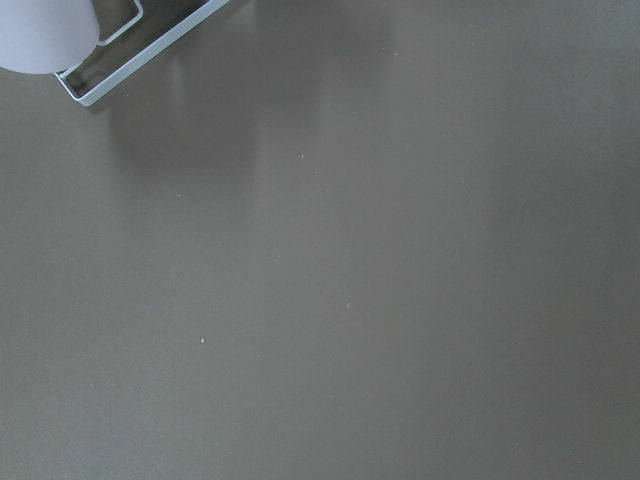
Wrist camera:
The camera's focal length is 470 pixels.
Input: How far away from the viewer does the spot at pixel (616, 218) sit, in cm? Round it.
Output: 36 cm
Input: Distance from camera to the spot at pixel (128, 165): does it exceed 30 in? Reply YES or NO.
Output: NO
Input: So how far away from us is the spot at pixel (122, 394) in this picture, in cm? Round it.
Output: 36 cm
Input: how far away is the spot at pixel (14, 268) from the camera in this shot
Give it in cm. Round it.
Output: 37 cm
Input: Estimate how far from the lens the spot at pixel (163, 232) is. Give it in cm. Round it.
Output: 37 cm
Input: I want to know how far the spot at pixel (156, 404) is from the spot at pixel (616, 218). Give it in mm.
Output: 385 mm
